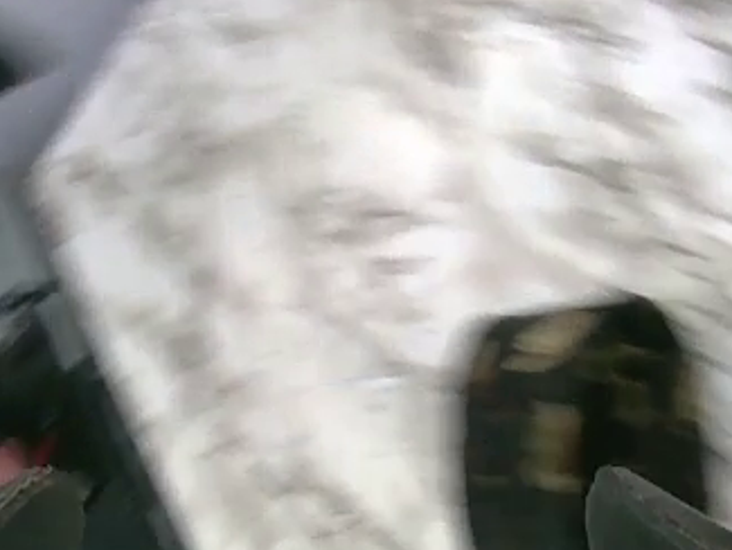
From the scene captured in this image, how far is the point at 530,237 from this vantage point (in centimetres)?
43.4

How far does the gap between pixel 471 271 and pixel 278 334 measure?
0.134 meters

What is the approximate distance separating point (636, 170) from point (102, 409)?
0.386 m

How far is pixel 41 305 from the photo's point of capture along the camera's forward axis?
695 millimetres

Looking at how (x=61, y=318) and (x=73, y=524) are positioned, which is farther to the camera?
(x=61, y=318)

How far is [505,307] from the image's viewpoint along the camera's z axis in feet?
1.406

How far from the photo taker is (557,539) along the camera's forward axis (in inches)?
11.64

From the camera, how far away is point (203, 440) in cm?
53.3

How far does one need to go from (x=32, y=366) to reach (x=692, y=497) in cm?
47.0

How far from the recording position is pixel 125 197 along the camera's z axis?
685mm

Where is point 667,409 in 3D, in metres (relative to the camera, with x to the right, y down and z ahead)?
(0.117, 0.052, 0.340)

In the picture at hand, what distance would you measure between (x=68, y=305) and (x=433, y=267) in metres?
0.336

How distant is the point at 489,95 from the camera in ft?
1.586

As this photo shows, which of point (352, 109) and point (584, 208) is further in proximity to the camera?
point (352, 109)

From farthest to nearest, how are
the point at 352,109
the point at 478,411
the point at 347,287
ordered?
the point at 352,109, the point at 347,287, the point at 478,411

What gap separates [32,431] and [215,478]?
0.173 meters

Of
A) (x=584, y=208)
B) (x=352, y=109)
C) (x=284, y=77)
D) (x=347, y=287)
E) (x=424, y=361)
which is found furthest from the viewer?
(x=284, y=77)

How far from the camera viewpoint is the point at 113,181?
70.3 cm

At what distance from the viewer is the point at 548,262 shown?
42.3cm

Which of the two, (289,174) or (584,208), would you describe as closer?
(584,208)

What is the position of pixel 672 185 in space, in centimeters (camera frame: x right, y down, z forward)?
(13.5, -3.9, 39.7)

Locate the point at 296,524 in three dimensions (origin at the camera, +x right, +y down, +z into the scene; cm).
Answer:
(-3.8, 13.4, 46.4)

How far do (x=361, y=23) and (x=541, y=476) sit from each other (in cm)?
35.9
